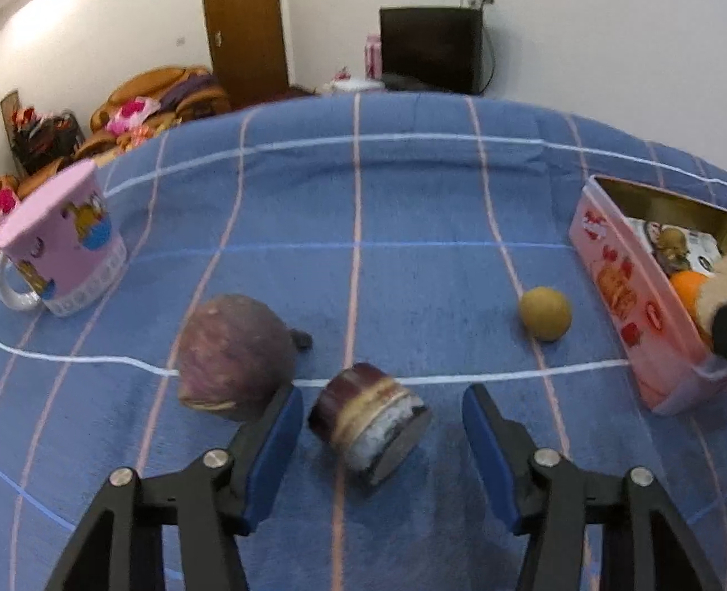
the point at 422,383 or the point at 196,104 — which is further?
the point at 196,104

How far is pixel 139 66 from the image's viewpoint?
2.48m

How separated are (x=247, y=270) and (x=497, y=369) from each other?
0.482ft

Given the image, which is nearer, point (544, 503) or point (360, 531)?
point (544, 503)

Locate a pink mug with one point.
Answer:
[66,247]

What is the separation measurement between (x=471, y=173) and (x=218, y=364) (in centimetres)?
20.3

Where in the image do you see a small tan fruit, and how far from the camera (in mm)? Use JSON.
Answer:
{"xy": [546, 313], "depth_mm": 140}

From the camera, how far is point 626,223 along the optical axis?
0.14 m

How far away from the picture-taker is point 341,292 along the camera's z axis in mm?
180

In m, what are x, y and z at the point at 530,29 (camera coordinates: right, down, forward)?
(0.642, -1.072, 0.927)

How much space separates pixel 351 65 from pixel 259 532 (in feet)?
9.61

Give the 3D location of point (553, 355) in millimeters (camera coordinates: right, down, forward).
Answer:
(91, 28, 144)

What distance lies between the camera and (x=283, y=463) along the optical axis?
0.09 m

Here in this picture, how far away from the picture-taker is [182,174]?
24.5 cm

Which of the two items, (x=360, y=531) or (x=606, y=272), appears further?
(x=606, y=272)

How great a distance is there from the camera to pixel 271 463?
8.2 cm

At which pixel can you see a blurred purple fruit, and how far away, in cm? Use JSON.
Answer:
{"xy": [236, 356], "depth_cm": 10.7}

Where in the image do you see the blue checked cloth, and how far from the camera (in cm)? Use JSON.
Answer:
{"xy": [393, 202], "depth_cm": 22.4}

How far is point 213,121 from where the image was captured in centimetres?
25.0

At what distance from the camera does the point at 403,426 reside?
0.10 meters
